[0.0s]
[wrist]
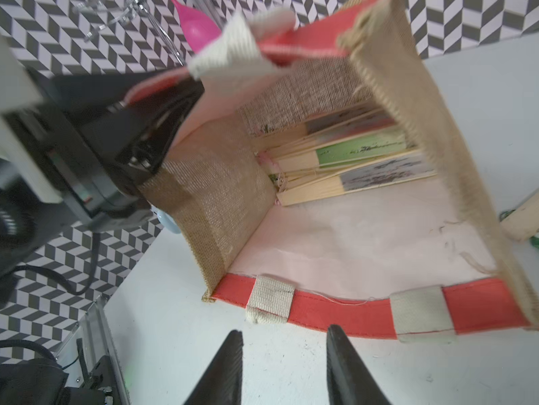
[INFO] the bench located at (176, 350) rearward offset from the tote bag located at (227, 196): 3 inches.
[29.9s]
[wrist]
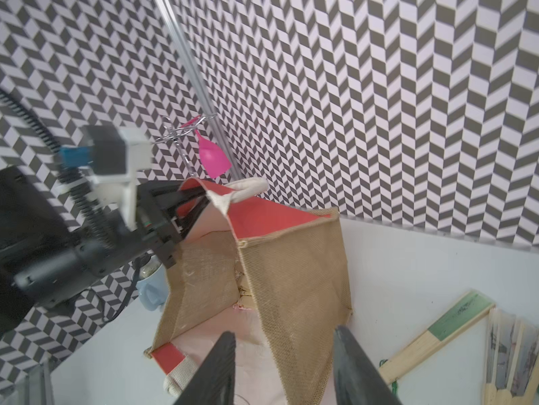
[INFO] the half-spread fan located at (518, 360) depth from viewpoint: 12 inches.
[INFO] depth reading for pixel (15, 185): 8 inches.
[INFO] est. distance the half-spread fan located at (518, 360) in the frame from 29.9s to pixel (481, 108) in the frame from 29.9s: 13 inches.
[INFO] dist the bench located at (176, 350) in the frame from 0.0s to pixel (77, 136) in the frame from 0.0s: 12 inches.
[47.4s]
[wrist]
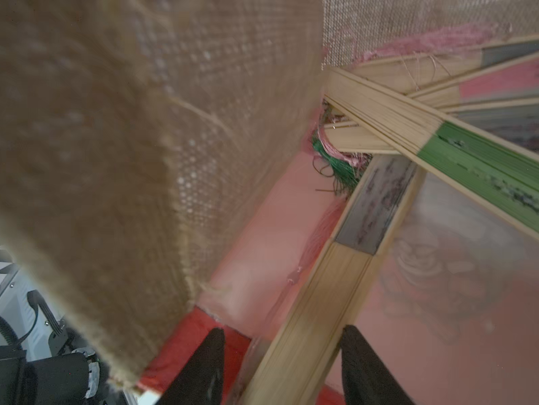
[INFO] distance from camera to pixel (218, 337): 3 inches.
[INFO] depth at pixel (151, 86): 2 inches.
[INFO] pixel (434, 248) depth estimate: 8 inches.
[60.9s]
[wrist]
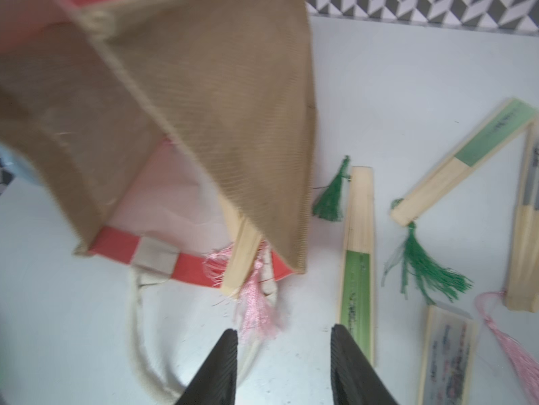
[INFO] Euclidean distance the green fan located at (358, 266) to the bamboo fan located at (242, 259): 5 inches.
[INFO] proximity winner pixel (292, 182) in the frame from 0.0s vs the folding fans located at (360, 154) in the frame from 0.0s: The folding fans located at (360, 154) in the frame from 0.0s.
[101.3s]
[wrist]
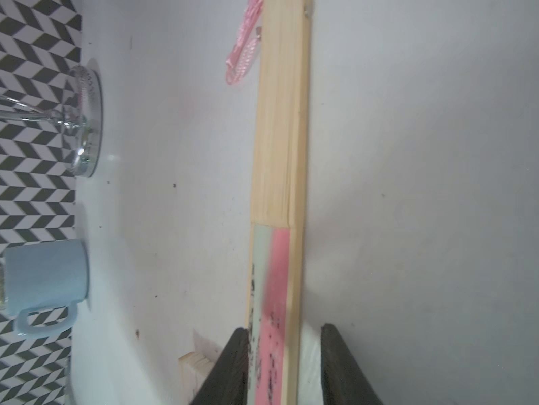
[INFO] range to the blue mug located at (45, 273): 12 inches.
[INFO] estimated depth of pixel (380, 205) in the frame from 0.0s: 11 inches.
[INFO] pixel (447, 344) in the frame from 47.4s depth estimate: 7 inches.
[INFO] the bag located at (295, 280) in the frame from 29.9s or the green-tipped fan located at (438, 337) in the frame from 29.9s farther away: The green-tipped fan.
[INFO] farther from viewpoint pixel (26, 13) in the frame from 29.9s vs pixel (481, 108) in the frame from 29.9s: Pixel (26, 13) in the frame from 29.9s.
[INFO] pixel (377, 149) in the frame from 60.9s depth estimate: 12 inches.
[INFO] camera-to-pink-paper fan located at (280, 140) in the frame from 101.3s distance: 4 inches.
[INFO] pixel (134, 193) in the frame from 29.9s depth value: 8 inches.
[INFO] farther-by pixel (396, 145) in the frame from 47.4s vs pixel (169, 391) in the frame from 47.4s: 3 inches.
